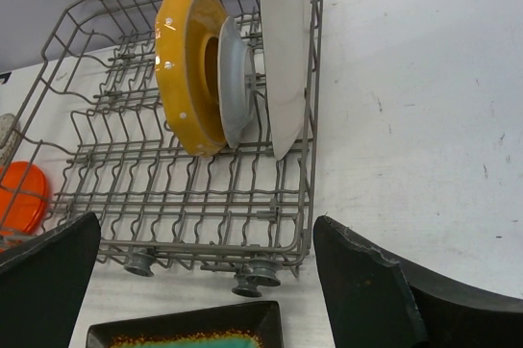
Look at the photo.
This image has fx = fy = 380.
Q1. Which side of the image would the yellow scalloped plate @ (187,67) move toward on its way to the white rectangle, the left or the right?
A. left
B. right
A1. B

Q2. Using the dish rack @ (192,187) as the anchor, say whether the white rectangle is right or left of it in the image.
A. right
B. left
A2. A

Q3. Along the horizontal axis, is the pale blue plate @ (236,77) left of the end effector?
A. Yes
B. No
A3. B

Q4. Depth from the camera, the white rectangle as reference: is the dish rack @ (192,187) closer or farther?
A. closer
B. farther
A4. B

